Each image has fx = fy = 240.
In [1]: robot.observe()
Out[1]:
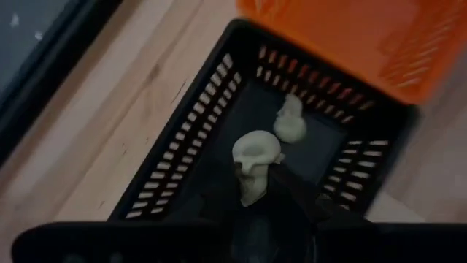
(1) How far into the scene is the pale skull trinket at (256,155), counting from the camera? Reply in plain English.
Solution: From the viewpoint of this photo, the pale skull trinket at (256,155) is 10.6 centimetres away.
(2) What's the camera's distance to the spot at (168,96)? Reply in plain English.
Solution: The scene depth at the spot at (168,96) is 19.3 centimetres.
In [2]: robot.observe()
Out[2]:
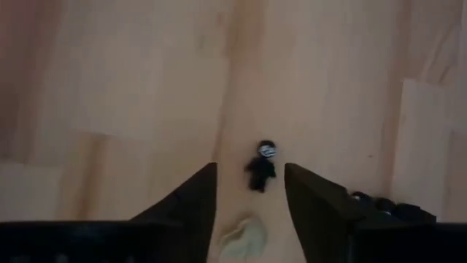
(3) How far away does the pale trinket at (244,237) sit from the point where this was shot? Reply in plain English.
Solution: The pale trinket at (244,237) is at a depth of 16.1 centimetres.
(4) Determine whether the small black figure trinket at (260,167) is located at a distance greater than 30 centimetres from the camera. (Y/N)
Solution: N
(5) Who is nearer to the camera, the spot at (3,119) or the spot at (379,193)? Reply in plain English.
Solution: For the spot at (3,119) versus the spot at (379,193), closer to the camera is the spot at (3,119).
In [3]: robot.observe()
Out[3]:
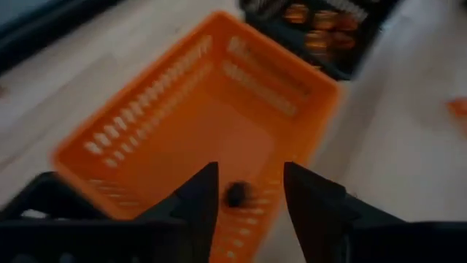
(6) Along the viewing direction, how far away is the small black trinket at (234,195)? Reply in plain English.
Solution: Seen from the camera, the small black trinket at (234,195) lies at a depth of 16.6 centimetres.
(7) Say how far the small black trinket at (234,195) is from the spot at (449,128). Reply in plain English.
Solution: The Euclidean distance from the small black trinket at (234,195) to the spot at (449,128) measures 24.3 centimetres.
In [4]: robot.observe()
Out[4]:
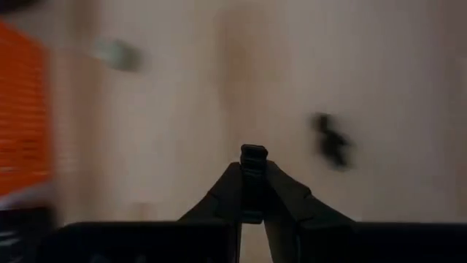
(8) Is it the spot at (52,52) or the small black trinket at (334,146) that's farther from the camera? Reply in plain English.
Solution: Between the spot at (52,52) and the small black trinket at (334,146), the greater distance from the camera belongs to the spot at (52,52).
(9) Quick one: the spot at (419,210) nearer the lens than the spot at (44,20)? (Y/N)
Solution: Y
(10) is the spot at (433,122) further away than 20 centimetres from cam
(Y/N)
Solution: N
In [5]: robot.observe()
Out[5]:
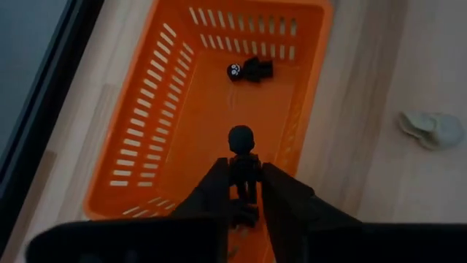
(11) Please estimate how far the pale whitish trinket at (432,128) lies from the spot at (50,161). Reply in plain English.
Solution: The pale whitish trinket at (432,128) and the spot at (50,161) sit about 31.2 centimetres from each other.
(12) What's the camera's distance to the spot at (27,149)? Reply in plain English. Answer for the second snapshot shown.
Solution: Looking through the camera, the spot at (27,149) is about 14.6 centimetres away.
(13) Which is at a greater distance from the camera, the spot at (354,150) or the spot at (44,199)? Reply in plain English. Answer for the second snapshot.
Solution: Measured from the camera, the farther of the spot at (354,150) and the spot at (44,199) is the spot at (354,150).
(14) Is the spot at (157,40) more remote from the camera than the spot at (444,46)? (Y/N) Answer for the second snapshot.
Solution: N
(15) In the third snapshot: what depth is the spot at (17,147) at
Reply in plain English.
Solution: Seen from the camera, the spot at (17,147) lies at a depth of 17.1 centimetres.
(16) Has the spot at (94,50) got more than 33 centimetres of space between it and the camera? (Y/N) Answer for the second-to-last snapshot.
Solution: N
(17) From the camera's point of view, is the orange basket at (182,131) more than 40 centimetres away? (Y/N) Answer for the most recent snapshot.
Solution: N
